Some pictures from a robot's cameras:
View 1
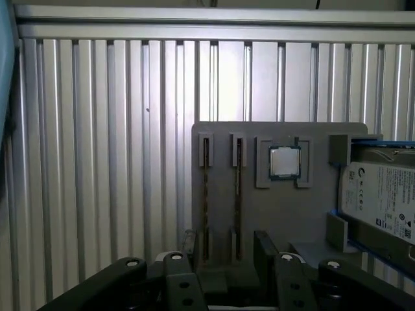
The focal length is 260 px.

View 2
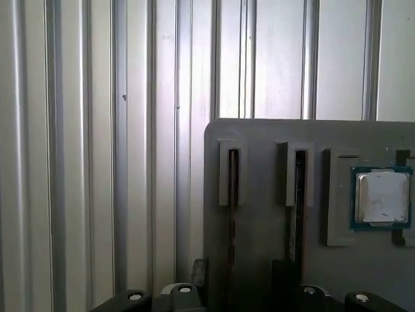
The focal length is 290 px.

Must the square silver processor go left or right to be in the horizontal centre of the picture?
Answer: Left
